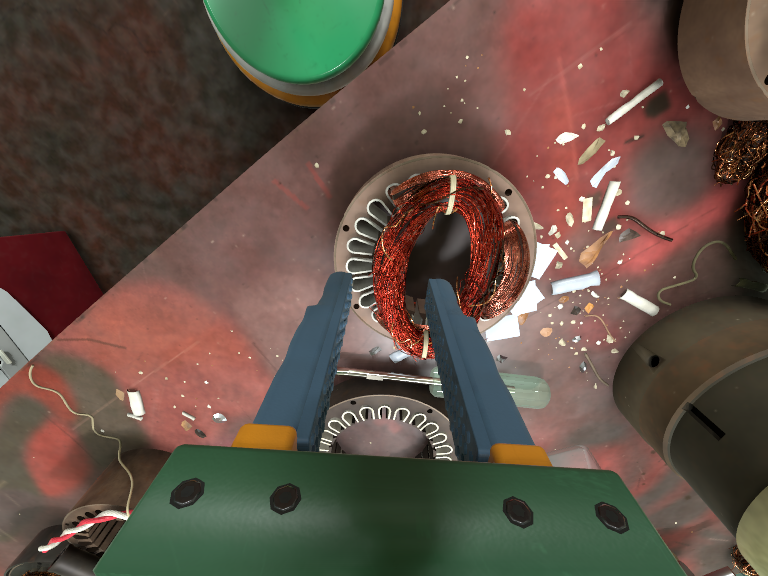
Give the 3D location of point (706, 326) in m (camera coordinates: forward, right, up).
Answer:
(0.235, 0.231, -0.028)

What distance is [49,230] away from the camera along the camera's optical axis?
100.8 cm

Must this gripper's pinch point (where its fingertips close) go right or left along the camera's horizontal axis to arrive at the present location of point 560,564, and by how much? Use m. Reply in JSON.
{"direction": "right", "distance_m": 0.022}

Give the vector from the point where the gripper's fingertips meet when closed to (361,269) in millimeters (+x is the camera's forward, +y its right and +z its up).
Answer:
(41, -17, 13)

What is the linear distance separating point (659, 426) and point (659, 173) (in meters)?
0.179

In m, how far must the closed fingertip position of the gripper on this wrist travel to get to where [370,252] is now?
0.044

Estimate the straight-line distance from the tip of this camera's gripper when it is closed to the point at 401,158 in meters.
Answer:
0.097

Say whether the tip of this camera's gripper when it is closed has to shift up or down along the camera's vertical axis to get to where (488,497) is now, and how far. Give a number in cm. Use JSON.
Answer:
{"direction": "down", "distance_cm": 3.3}

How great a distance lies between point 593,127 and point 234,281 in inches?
10.54

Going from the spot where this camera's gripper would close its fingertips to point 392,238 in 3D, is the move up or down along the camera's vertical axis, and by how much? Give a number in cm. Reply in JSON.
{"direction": "up", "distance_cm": 2.8}

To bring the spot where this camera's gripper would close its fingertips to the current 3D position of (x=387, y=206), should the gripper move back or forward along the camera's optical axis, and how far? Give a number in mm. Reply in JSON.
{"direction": "forward", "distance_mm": 24}

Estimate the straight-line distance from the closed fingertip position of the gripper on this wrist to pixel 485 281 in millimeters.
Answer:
57

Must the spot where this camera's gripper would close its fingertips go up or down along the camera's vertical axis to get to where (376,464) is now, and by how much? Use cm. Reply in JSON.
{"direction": "down", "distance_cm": 3.0}

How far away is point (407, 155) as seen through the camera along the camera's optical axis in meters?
0.213

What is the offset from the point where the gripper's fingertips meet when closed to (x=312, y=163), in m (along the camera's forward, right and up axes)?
(0.047, -0.050, 0.083)

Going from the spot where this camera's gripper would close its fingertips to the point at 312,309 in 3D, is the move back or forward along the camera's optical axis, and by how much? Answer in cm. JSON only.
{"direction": "back", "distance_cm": 4.2}

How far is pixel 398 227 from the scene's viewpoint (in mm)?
172

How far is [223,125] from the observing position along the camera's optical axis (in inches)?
34.69

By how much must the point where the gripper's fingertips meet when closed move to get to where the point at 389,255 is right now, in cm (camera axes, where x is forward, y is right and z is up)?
(1.2, 0.0, 1.9)

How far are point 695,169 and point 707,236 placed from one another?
52 mm
